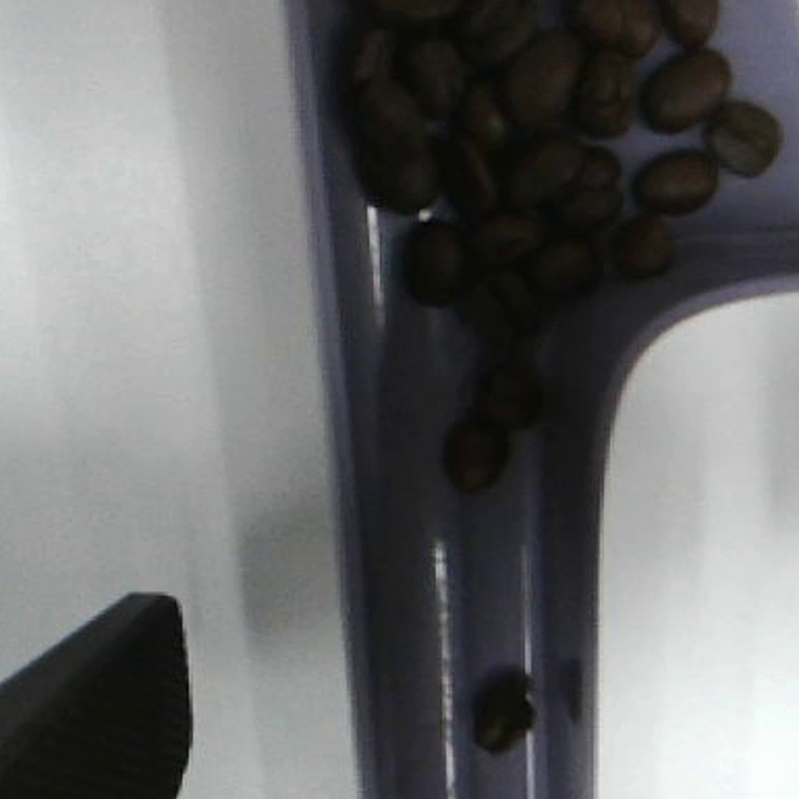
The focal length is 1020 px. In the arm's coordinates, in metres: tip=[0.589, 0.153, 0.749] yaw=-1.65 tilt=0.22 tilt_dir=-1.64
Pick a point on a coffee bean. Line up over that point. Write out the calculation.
Coffee bean: pixel (542, 111)
Going straight down, the gripper lands at: (462, 531)
Error right in the image ≈ 0.011 m
Error up in the image ≈ 0.060 m
Image right, in the arm's axes = (cos(yaw), sin(yaw)) = (cos(-1.65), sin(-1.65)) = (-0.079, -0.997)
Image up, in the arm's axes = (-sin(yaw), cos(yaw)) = (0.997, -0.079)
Move = error right · image right + error up · image up = 0.011 · (-0.079, -0.997) + 0.060 · (0.997, -0.079) = (0.059, -0.016) m
New position = tip + move = (0.589, 0.153) + (0.059, -0.016) = (0.648, 0.137) m
Distance to move = √(0.059² + (-0.016)²) = 0.061 m
Lined up before moving (within 0.02 m)? 0.061 ≥ 0.02, so no
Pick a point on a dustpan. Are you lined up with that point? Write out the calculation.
Dustpan: pixel (480, 360)
Going straight down, the gripper lands at: (462, 531)
Error right in the image ≈ 0.003 m
Error up in the image ≈ 0.026 m
Image right, in the arm's axes = (cos(yaw), sin(yaw)) = (cos(-1.65), sin(-1.65)) = (-0.079, -0.997)
Image up, in the arm's axes = (-sin(yaw), cos(yaw)) = (0.997, -0.079)
Move = error right · image right + error up · image up = 0.003 · (-0.079, -0.997) + 0.026 · (0.997, -0.079) = (0.026, -0.005) m
New position = tip + move = (0.589, 0.153) + (0.026, -0.005) = (0.615, 0.148) m
Distance to move = √(0.026² + (-0.005)²) = 0.026 m
Lined up (within 0.02 m)? 0.026 ≥ 0.02, so no
